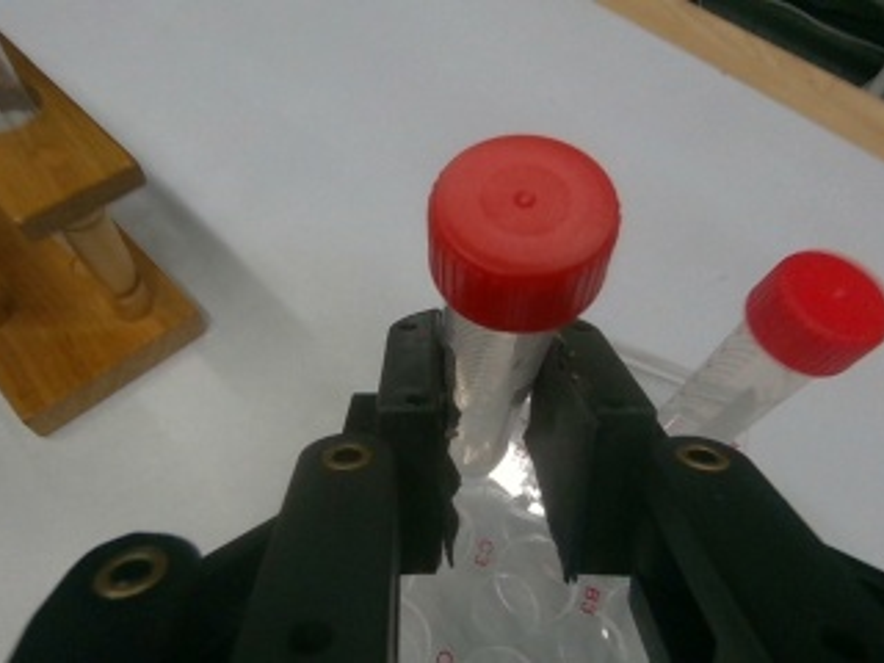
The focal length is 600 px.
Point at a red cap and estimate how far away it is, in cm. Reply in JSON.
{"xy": [523, 214], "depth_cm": 5.1}
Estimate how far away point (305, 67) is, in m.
0.337
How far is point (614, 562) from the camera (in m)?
0.080
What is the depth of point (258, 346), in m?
0.235
